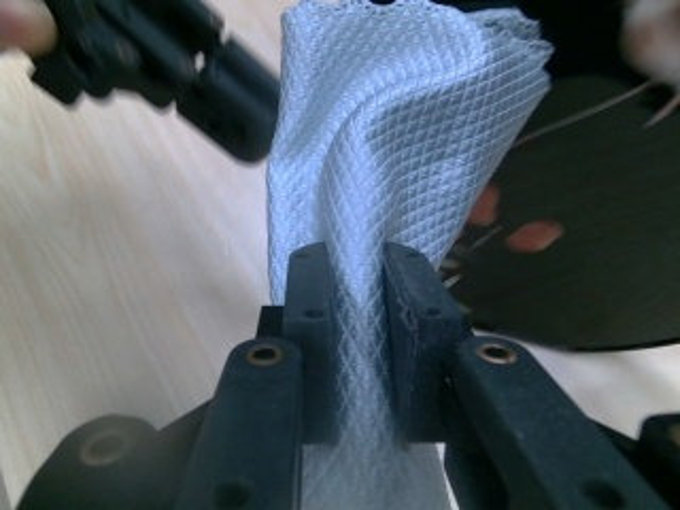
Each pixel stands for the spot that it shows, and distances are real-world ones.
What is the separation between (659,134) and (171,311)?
0.737 feet

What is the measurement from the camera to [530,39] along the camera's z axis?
0.318 feet

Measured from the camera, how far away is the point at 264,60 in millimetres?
341

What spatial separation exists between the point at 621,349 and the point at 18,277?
0.323 meters

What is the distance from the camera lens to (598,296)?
20.1 centimetres

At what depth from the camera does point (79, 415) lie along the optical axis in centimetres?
22.2

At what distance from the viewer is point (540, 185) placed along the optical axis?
163 mm

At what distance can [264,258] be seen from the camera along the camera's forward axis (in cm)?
26.3

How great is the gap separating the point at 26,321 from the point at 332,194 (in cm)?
23.1

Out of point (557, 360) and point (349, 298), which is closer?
point (349, 298)

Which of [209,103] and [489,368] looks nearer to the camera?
[489,368]

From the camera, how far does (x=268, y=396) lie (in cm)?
5.8

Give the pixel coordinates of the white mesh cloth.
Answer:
(396, 137)

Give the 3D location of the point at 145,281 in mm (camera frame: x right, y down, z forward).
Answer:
(-110, 15, 255)

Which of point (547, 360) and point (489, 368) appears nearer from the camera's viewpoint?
point (489, 368)

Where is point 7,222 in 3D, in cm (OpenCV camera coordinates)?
(-20.4, -2.0, 27.1)

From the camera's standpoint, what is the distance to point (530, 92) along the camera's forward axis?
0.101 m

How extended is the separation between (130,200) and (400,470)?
0.254 metres
